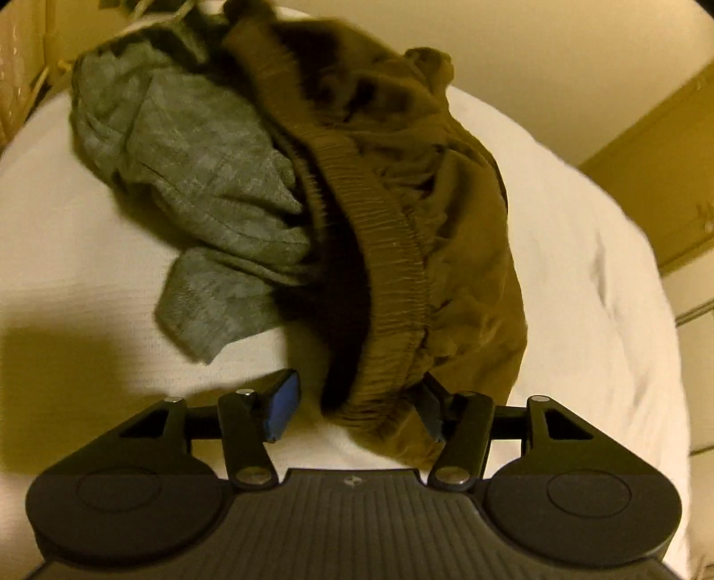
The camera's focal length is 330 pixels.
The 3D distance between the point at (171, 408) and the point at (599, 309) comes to 47.8cm.
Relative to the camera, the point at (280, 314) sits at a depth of 16.0cm.
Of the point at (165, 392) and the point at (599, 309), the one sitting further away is the point at (599, 309).
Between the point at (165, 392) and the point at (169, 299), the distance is 4.3cm.
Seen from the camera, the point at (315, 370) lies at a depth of 16.8cm.
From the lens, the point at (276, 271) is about 14.7cm away.
